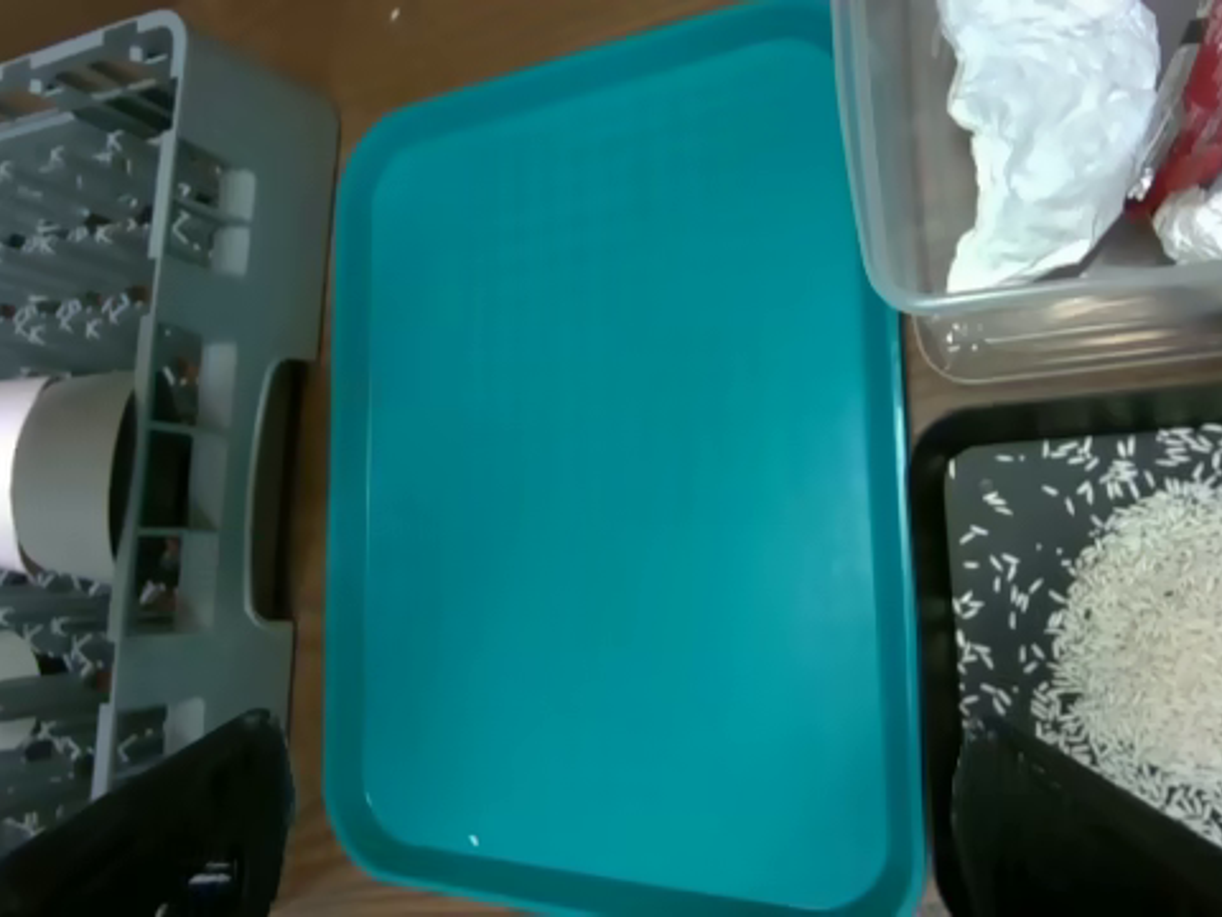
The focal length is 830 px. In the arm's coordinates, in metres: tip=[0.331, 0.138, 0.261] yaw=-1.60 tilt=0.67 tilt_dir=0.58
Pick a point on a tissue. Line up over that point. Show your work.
Tissue: pixel (1052, 92)
Going straight down, the gripper lands at: (891, 608)
Offset right in the image: about 0.066 m
Offset up in the image: about 0.189 m
Image right, in the arm's axes = (cos(yaw), sin(yaw)) = (cos(-1.60), sin(-1.60)) = (-0.029, -1.000)
Image up, in the arm's axes = (-sin(yaw), cos(yaw)) = (1.000, -0.029)
Move = offset right * image right + offset up * image up = 0.066 * (-0.029, -1.000) + 0.189 * (1.000, -0.029) = (0.187, -0.071) m
New position = tip + move = (0.331, 0.138) + (0.187, -0.071) = (0.518, 0.067) m
Distance to move = sqrt(0.187^2 + (-0.071)^2) = 0.200 m
Lined up to begin with (within 0.02 m)? 0.200 >= 0.02, so no
